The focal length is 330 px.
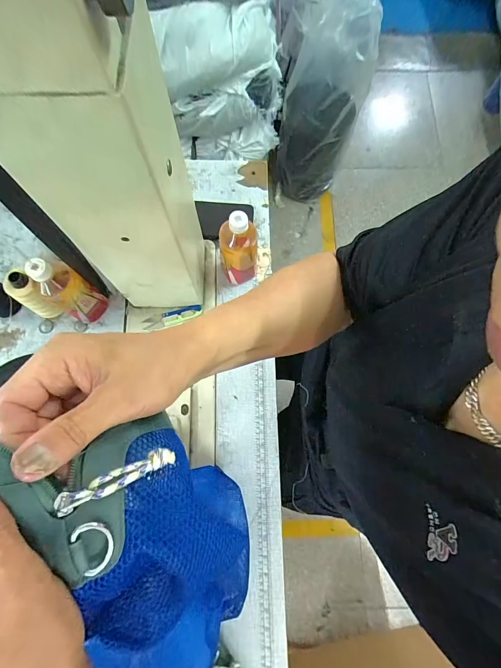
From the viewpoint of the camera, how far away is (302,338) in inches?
13.41

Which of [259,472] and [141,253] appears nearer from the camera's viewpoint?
[141,253]

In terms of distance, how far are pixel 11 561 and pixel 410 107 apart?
6.988ft

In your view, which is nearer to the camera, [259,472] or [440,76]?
[259,472]

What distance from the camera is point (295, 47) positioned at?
1.115 meters

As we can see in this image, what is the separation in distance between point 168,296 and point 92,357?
44.0cm

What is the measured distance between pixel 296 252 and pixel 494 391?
1404mm

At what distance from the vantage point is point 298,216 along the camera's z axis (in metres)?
1.589

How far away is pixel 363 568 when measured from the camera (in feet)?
4.006

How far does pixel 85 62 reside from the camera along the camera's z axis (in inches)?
8.61

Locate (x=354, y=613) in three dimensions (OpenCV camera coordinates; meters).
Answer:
(0.374, 1.005, 1.182)

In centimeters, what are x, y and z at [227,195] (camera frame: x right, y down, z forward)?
(-5.1, -30.5, 72.6)

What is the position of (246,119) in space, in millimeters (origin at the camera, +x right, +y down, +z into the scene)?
(-12, -710, 1089)

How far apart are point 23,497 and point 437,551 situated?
0.872ft

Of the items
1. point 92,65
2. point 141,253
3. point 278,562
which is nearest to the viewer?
point 92,65

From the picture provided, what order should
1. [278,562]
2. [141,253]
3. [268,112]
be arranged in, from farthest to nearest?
1. [268,112]
2. [278,562]
3. [141,253]

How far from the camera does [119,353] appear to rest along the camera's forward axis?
7.83 inches

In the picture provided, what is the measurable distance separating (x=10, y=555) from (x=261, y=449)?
1.587 ft

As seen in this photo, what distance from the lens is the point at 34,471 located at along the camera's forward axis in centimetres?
17.0

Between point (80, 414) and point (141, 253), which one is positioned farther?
point (141, 253)

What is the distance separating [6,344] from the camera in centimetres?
63.4

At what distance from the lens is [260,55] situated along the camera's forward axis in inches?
35.44

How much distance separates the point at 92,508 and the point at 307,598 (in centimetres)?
137.1
